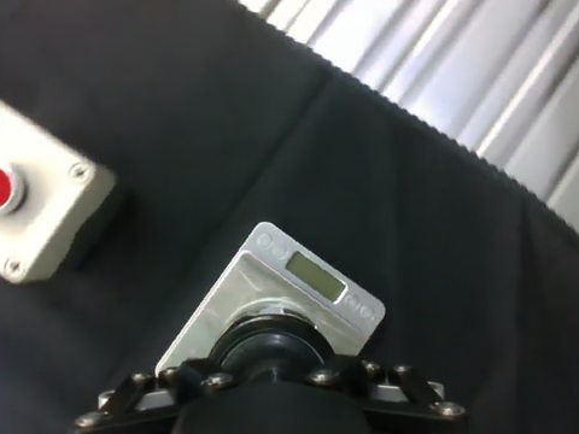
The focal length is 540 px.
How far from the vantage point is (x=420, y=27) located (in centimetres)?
39.9

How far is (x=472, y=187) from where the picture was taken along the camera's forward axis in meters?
0.389

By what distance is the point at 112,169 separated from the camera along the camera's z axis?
0.381 metres

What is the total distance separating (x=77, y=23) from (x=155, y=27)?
2.14 inches

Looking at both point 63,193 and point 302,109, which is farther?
point 302,109

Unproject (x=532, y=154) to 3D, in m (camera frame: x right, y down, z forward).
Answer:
(0.175, -0.045, 0.396)

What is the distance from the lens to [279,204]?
1.259 feet

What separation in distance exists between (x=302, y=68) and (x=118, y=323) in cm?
22.1

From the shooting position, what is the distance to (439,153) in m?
0.391

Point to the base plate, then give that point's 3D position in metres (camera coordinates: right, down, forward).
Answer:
(302, 276), at (0.009, 0.041, 0.372)

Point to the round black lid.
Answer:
(275, 350)

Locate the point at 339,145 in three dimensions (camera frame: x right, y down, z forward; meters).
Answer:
(0.036, -0.051, 0.388)

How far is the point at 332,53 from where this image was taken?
0.394 metres

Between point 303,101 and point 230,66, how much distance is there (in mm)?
58

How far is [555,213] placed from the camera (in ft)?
1.287

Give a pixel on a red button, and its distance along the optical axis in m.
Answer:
(5, 198), 0.285 m

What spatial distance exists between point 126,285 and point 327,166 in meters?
0.163

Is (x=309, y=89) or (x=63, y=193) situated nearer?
(x=63, y=193)

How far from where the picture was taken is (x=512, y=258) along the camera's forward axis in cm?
38.6
